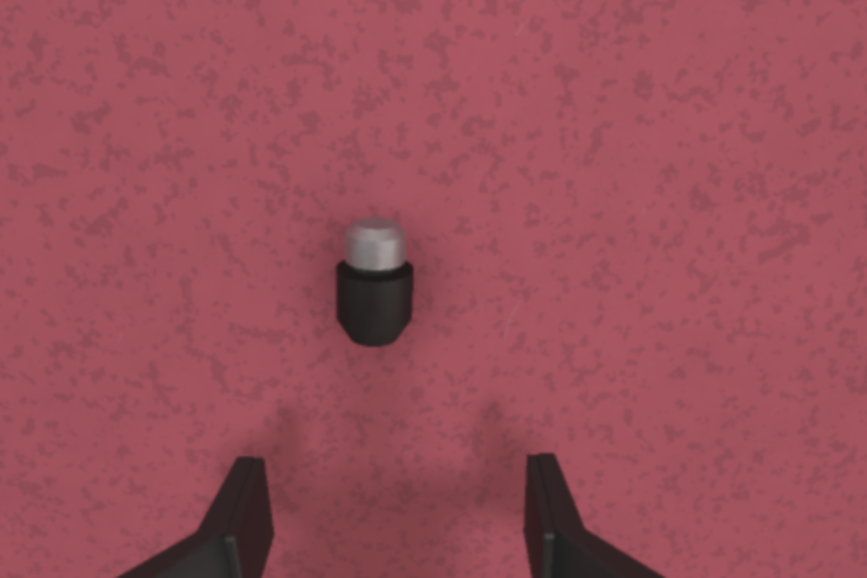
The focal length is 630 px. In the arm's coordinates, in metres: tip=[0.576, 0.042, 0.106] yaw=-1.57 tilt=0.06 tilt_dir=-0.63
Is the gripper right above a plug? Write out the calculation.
Plug: pixel (375, 283)
Spot straight below the gripper: (400, 357)
Offset right in the picture ~ -0.006 m
Offset up in the picture ~ 0.036 m
Picture right, in the arm's axes = (cos(yaw), sin(yaw)) = (cos(-1.57), sin(-1.57)) = (0.001, -1.000)
Picture up, in the arm's axes = (-sin(yaw), cos(yaw)) = (1.000, 0.001)
Move = offset right * picture right + offset up * picture up = -0.006 * (0.001, -1.000) + 0.036 * (1.000, 0.001) = (0.036, 0.006) m
New position = tip + move = (0.576, 0.042) + (0.036, 0.006) = (0.612, 0.048) m
Distance to move = sqrt(0.036**2 + 0.006**2) = 0.036 m
Lined up (within 0.02 m)? 0.036 >= 0.02, so no
